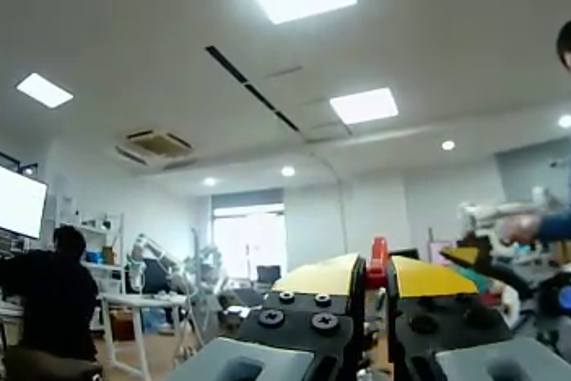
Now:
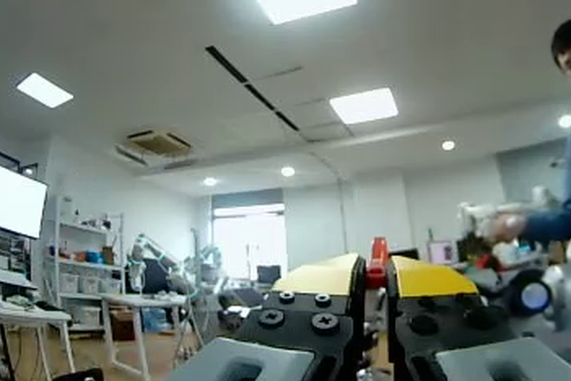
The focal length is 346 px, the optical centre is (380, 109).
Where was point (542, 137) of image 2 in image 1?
[542, 137]
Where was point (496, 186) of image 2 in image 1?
[496, 186]
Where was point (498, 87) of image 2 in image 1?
[498, 87]
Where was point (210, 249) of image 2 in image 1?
[210, 249]
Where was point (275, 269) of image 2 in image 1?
[275, 269]
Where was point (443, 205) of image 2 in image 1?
[443, 205]
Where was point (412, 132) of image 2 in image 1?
[412, 132]
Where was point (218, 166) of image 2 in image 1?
[218, 167]
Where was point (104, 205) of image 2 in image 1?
[104, 206]
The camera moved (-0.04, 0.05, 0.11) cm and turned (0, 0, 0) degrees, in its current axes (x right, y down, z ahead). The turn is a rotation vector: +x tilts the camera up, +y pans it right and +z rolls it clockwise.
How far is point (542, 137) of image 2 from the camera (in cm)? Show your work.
Same point in image 1: (542, 137)
Lens distortion: too large to triangulate
Depth ≈ 504.0 cm
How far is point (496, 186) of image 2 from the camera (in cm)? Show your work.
Same point in image 1: (496, 186)
Lens distortion: too large to triangulate
Depth ≈ 504.0 cm
